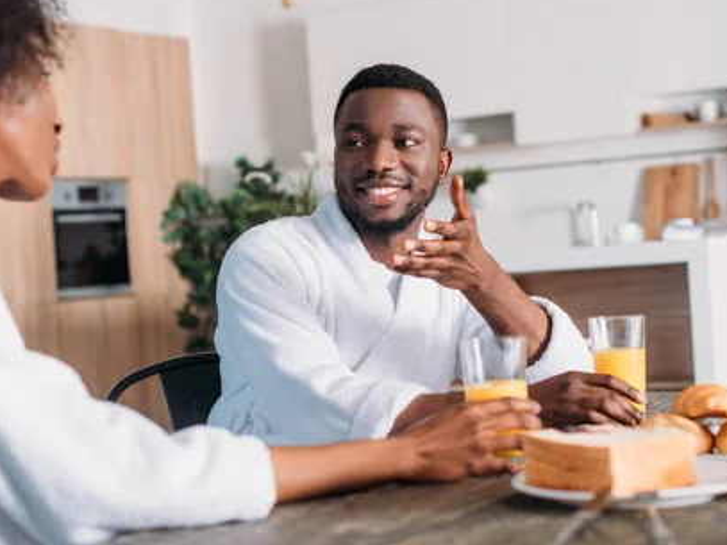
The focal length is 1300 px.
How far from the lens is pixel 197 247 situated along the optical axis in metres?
6.18

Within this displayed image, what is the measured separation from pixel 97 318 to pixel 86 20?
1542 mm

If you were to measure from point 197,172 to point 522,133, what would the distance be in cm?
181

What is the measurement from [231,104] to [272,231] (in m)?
5.18

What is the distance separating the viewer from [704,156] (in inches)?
231

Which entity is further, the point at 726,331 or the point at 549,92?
the point at 549,92

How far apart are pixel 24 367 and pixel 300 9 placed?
19.7 ft

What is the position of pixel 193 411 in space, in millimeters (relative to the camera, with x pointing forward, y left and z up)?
(2351, 305, -251)

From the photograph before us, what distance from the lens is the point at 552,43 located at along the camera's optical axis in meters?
5.89

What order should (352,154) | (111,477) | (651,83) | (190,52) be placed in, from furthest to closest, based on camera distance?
(190,52)
(651,83)
(352,154)
(111,477)

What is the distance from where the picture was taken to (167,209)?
637cm

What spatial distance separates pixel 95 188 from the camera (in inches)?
243

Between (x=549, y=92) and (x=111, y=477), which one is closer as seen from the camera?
(x=111, y=477)

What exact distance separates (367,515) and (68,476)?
0.29 metres

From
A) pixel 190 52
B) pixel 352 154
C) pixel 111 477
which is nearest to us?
pixel 111 477

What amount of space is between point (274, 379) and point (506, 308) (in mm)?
386

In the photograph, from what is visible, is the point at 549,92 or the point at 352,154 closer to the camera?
the point at 352,154

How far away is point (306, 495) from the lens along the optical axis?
1333mm

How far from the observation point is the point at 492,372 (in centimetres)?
153

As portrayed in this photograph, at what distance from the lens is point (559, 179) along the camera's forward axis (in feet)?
20.4

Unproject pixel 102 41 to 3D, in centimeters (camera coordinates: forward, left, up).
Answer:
(616, 123, 109)

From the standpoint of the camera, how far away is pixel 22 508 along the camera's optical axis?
3.75ft

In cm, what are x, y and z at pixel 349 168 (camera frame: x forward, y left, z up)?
(224, 2, 18)
